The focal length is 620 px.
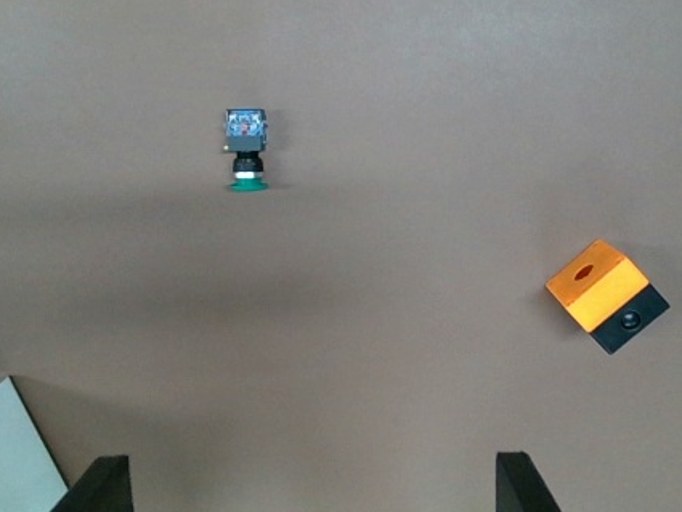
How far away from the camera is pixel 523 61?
22.76 inches

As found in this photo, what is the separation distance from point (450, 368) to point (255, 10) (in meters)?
0.413

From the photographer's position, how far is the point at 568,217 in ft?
2.018

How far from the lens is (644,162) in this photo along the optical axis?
596mm

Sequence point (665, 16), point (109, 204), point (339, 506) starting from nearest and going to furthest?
point (665, 16) → point (109, 204) → point (339, 506)

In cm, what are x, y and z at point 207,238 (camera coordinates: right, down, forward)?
(-13.7, -1.9, 64.3)

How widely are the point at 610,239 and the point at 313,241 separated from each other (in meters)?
0.300

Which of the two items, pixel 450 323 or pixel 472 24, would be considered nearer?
pixel 472 24

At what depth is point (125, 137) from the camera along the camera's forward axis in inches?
24.43

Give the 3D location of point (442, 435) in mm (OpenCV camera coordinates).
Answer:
(112, 198, 689)

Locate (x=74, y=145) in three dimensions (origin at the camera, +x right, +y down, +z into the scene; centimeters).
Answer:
(-26.8, -11.2, 62.6)

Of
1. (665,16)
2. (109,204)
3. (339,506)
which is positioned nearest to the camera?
(665,16)

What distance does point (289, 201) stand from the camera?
629 mm

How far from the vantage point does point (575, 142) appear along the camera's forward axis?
59.5 cm

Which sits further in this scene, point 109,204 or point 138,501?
point 138,501

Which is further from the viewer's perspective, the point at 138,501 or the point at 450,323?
the point at 138,501

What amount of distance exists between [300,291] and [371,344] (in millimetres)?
94

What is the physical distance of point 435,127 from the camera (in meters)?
0.600

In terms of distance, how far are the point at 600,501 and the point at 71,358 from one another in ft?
2.011

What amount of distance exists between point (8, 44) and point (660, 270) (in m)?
0.687

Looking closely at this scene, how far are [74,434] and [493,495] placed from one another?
0.480 m

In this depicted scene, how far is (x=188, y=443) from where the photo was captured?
70.9 cm

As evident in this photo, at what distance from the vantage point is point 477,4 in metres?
0.567
